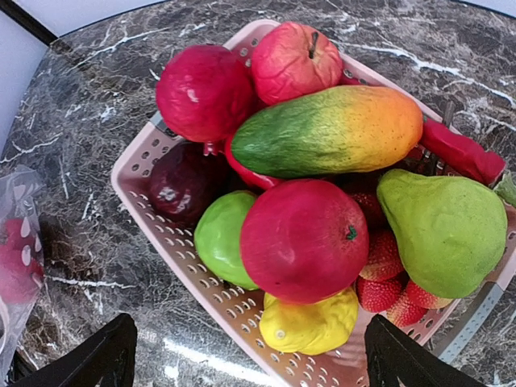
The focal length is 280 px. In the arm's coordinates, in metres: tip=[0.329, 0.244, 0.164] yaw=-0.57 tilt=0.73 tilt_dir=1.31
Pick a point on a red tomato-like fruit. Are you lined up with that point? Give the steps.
Red tomato-like fruit: pixel (296, 62)
Spot straight below the gripper: (283, 304)
Error right in the picture ≈ 0.020 m
Error up in the picture ≈ 0.146 m
Picture right, in the arm's axes = (cos(yaw), sin(yaw)) = (cos(-0.57), sin(-0.57)) = (0.842, -0.540)
Picture up, in the arm's axes = (-sin(yaw), cos(yaw)) = (0.540, 0.842)
Move = error right * picture right + error up * picture up = 0.020 * (0.842, -0.540) + 0.146 * (0.540, 0.842) = (0.096, 0.112) m
Goal = tip + move = (0.329, 0.244) + (0.096, 0.112) = (0.425, 0.356) m
Distance to move = sqrt(0.096^2 + 0.112^2) = 0.148 m
Lined up (within 0.02 m)? 0.148 >= 0.02, so no
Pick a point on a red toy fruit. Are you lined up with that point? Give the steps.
Red toy fruit: pixel (305, 238)
Spot straight below the gripper: (283, 304)
Error right in the picture ≈ 0.017 m
Error up in the picture ≈ 0.039 m
Picture right, in the arm's axes = (cos(yaw), sin(yaw)) = (cos(-0.57), sin(-0.57)) = (0.842, -0.540)
Picture up, in the arm's axes = (-sin(yaw), cos(yaw)) = (0.540, 0.842)
Move = error right * picture right + error up * picture up = 0.017 * (0.842, -0.540) + 0.039 * (0.540, 0.842) = (0.035, 0.024) m
Goal = tip + move = (0.329, 0.244) + (0.035, 0.024) = (0.364, 0.268) m
Distance to move = sqrt(0.035^2 + 0.024^2) = 0.042 m
Lined up (within 0.02 m)? 0.042 >= 0.02, so no
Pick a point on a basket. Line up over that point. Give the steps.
Basket: pixel (235, 308)
Spot straight below the gripper: (283, 304)
Error right in the picture ≈ -0.040 m
Error up in the picture ≈ -0.008 m
Picture right, in the arm's axes = (cos(yaw), sin(yaw)) = (cos(-0.57), sin(-0.57)) = (0.842, -0.540)
Picture up, in the arm's axes = (-sin(yaw), cos(yaw)) = (0.540, 0.842)
Move = error right * picture right + error up * picture up = -0.040 * (0.842, -0.540) + (-0.008) * (0.540, 0.842) = (-0.038, 0.015) m
Goal = tip + move = (0.329, 0.244) + (-0.038, 0.015) = (0.291, 0.259) m
Distance to move = sqrt((-0.038)^2 + 0.015^2) = 0.041 m
Already lined up (within 0.02 m)? 0.041 >= 0.02, so no
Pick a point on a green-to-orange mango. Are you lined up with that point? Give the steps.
Green-to-orange mango: pixel (339, 129)
Spot straight below the gripper: (283, 304)
Error right in the picture ≈ 0.039 m
Error up in the picture ≈ 0.091 m
Picture right, in the arm's axes = (cos(yaw), sin(yaw)) = (cos(-0.57), sin(-0.57)) = (0.842, -0.540)
Picture up, in the arm's axes = (-sin(yaw), cos(yaw)) = (0.540, 0.842)
Move = error right * picture right + error up * picture up = 0.039 * (0.842, -0.540) + 0.091 * (0.540, 0.842) = (0.082, 0.056) m
Goal = tip + move = (0.329, 0.244) + (0.082, 0.056) = (0.411, 0.300) m
Distance to move = sqrt(0.082^2 + 0.056^2) = 0.099 m
Lined up (within 0.02 m)? 0.099 >= 0.02, so no
